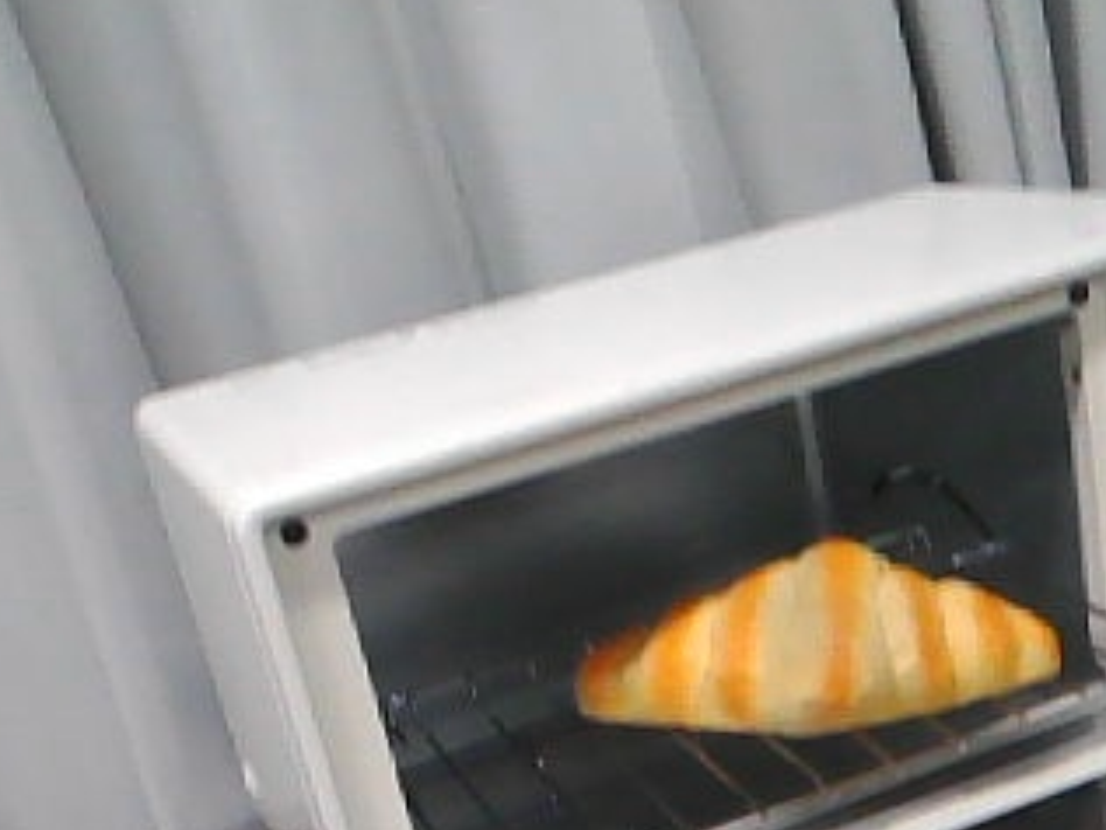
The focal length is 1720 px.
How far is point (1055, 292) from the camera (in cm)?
54.1
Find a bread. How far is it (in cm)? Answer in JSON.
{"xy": [831, 642], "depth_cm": 52.4}
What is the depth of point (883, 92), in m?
0.810
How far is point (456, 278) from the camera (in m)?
0.736
